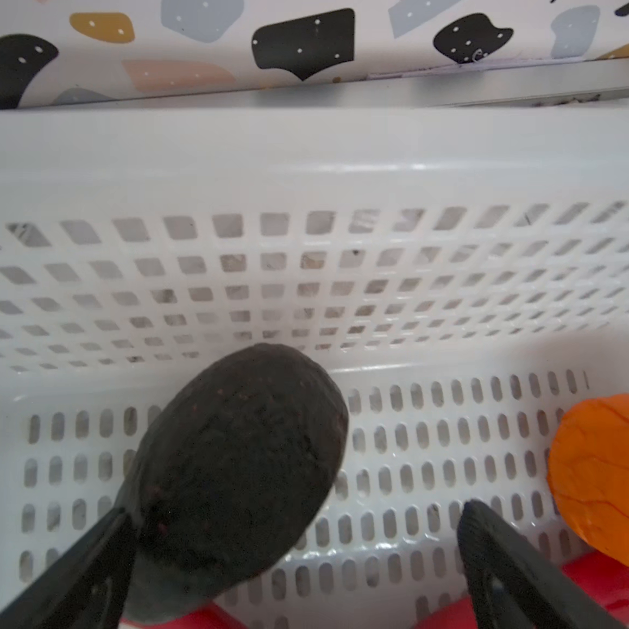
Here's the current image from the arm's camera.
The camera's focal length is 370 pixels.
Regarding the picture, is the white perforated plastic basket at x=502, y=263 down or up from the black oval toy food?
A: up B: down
A
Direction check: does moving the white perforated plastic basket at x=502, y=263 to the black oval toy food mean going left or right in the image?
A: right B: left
B
